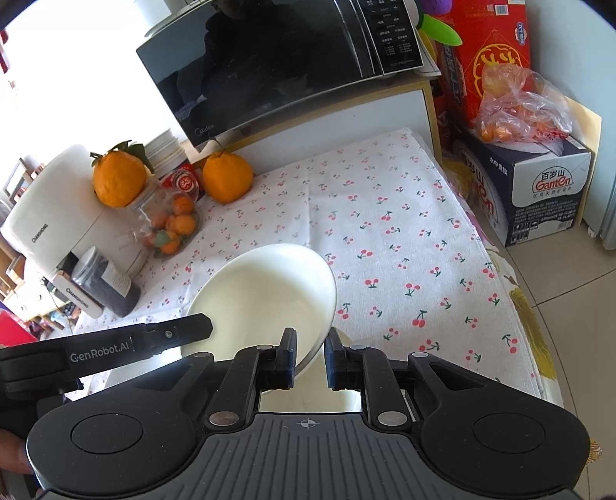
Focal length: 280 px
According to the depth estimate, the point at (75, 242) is 0.38 meters from the camera.
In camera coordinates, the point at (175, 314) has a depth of 0.37 meters.
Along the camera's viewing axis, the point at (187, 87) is 0.40 meters out.
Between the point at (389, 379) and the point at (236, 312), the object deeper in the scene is the point at (236, 312).
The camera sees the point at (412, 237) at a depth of 0.31 meters.
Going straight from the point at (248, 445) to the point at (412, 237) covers 0.30 meters.
